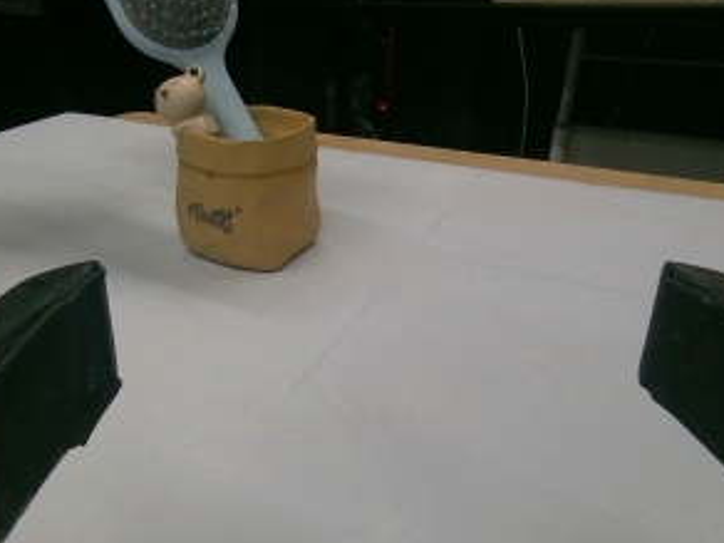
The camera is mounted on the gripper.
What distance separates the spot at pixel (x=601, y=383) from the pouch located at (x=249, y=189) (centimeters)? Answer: approximately 18.8 centimeters
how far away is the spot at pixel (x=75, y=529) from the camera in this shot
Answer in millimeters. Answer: approximately 166 millimeters
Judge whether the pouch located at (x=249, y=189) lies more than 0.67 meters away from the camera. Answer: no
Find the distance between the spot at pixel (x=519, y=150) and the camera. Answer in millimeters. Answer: approximately 1688 millimeters
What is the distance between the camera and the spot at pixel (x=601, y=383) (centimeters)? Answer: approximately 22.9 centimeters
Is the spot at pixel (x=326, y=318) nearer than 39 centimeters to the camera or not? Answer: yes
